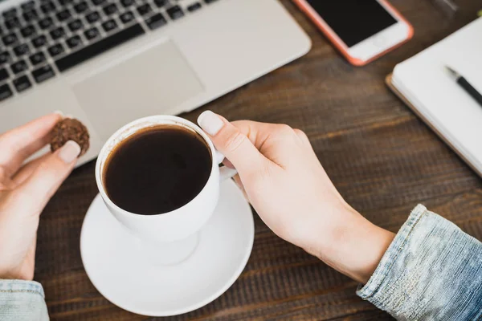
How far is the chocolate cookie at (x=70, y=134) from where the picture was taken in cm?
54.5 cm
What's the range from the camera to the laptop trackpad at (x=137, y=87) in cm?
63.0 cm
Which sits in front relative to the camera, the white coffee cup at (x=176, y=221) or the laptop key at (x=99, y=47)?
the white coffee cup
Distance of the white saucer at (x=167, y=281) from the lens in cm?
53.0 cm
Could you check if the white ceramic cup rim at (x=134, y=130) is closer to the camera than 30 cm? Write 1 for yes and 0 for no.
0
By what amount is the point at (x=91, y=30) deeper than the point at (x=340, y=222) in cm?
12.5 cm
